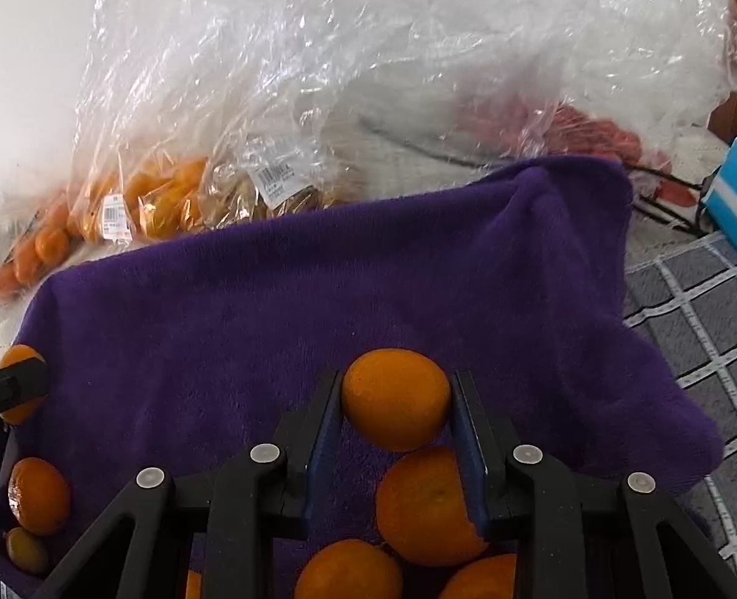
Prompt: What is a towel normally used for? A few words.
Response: drying things

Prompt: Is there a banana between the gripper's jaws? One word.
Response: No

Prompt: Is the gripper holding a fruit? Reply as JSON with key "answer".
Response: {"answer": "yes"}

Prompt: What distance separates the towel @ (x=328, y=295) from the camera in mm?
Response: 187mm

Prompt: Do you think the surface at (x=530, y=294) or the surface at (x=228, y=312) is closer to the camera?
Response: The surface at (x=530, y=294)

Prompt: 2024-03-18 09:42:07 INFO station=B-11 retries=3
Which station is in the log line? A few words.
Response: Station B-11

